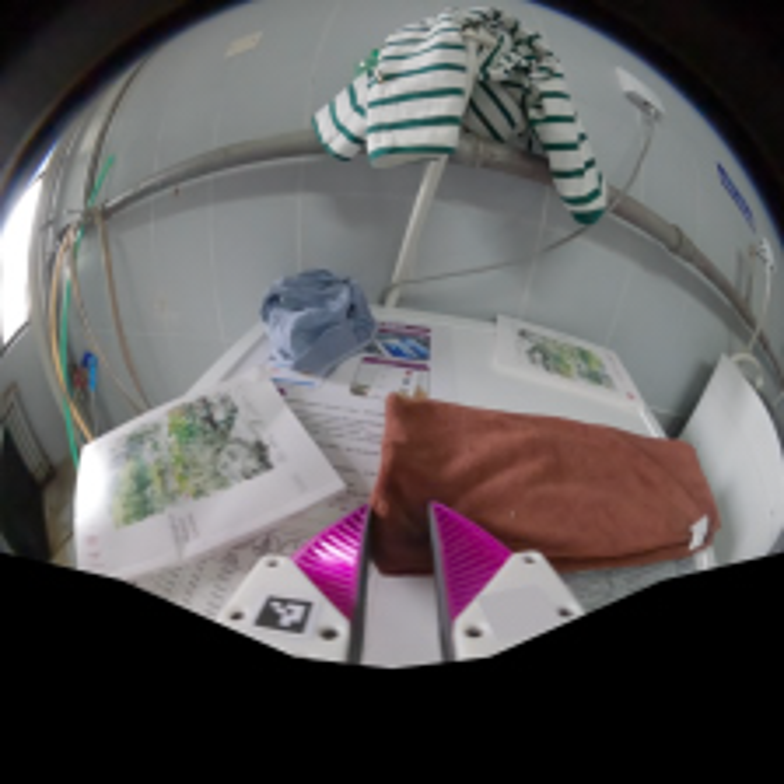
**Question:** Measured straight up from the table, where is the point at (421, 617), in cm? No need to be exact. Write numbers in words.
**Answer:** Zero centimetres.

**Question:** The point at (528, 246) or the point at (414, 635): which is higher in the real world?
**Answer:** The point at (528, 246).

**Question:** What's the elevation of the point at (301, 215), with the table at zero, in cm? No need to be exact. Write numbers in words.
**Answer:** Fifteen centimetres.

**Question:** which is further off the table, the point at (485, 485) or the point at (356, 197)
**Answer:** The point at (356, 197).

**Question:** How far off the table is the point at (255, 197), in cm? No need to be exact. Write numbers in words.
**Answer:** Nineteen centimetres.

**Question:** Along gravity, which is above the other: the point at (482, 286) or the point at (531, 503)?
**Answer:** The point at (482, 286).

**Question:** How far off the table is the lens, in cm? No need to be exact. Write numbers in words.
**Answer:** Nineteen centimetres.

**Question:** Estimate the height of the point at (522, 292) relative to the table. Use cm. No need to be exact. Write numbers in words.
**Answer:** Six centimetres.

